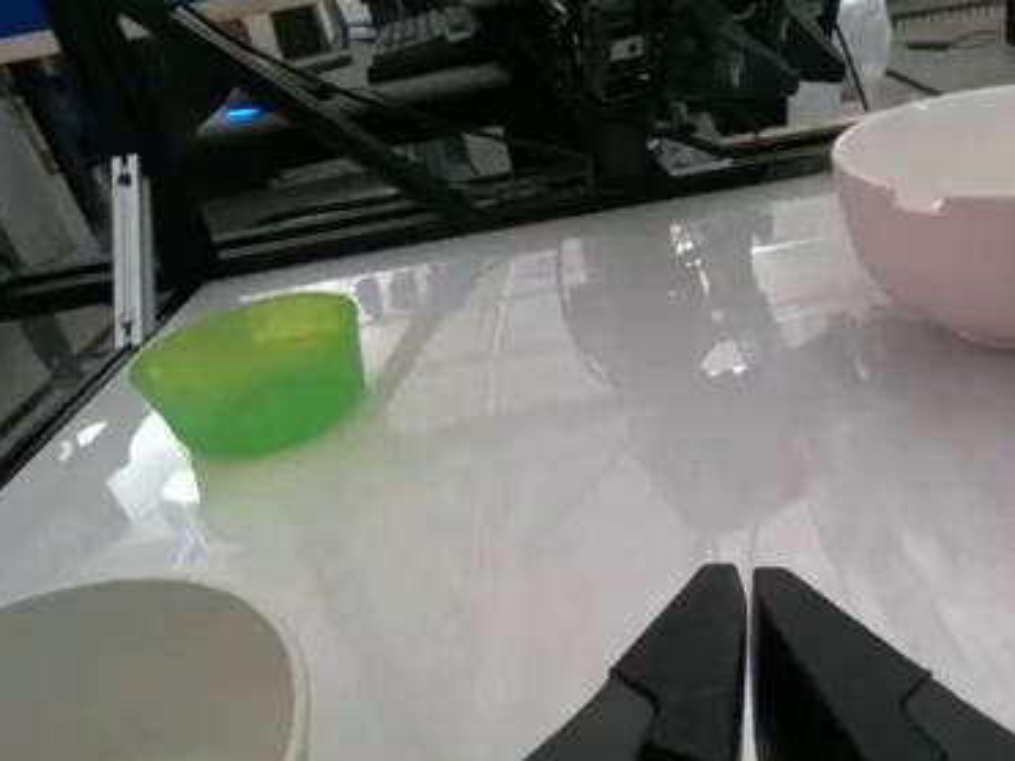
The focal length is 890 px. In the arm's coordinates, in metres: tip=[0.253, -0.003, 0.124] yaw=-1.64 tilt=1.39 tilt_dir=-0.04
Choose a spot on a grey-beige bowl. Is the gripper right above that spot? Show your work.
Grey-beige bowl: pixel (17, 696)
Going straight down, the gripper lands: below the picture
Gap right in the picture ≈ -0.218 m
Gap up in the picture ≈ 0.104 m
Picture right, in the arm's axes = (cos(yaw), sin(yaw)) = (cos(-1.64), sin(-1.64)) = (-0.069, -0.998)
Picture up, in the arm's axes = (-sin(yaw), cos(yaw)) = (0.998, -0.069)
Move = gap right × picture right + gap up × picture up = -0.218 × (-0.069, -0.998) + 0.104 × (0.998, -0.069) = (0.119, 0.210) m
New position = tip + move = (0.253, -0.003) + (0.119, 0.210) = (0.372, 0.207) m
Distance to move = √(0.119² + 0.210²) = 0.241 m
Lined up (within 0.02 m)? 0.241 ≥ 0.02, so no
